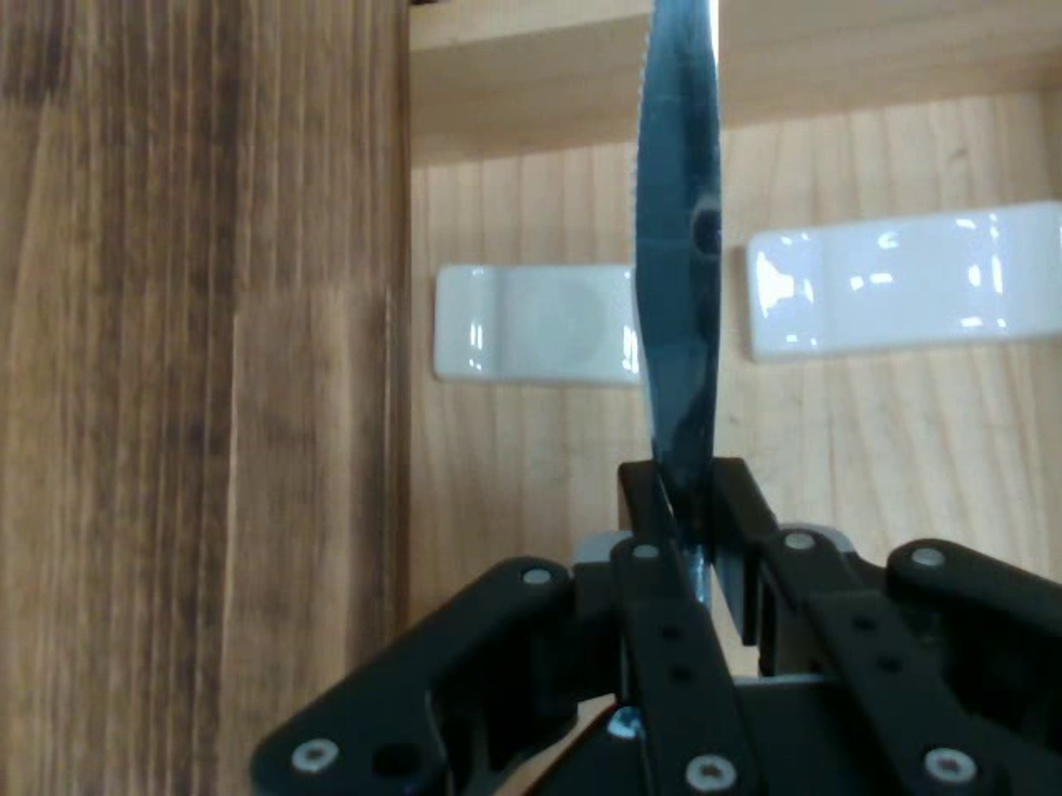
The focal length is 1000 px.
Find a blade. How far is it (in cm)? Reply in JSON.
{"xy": [681, 186], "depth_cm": 16.7}
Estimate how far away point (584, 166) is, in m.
0.390
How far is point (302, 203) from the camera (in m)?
0.299
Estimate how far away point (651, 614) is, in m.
0.123
